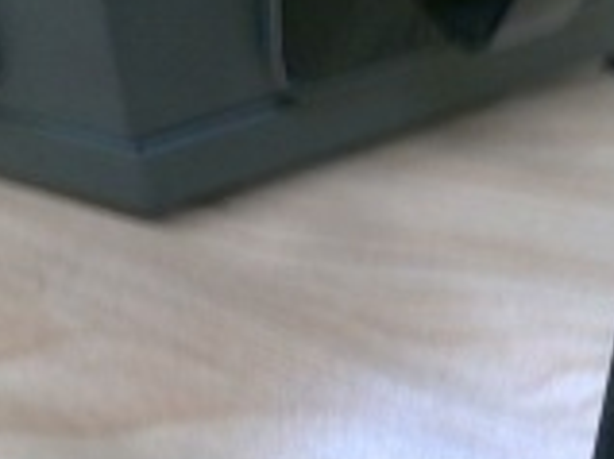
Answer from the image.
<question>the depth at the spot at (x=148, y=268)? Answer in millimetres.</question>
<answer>185 mm</answer>
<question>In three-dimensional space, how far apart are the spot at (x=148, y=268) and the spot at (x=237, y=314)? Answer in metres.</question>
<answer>0.024 m</answer>
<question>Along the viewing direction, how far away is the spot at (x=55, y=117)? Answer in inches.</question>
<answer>6.6 in</answer>
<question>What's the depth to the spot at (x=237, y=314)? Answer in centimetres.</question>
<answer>17.8 cm</answer>
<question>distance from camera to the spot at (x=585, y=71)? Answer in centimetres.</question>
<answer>23.0 cm</answer>
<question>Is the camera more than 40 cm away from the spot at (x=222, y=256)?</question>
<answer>no</answer>
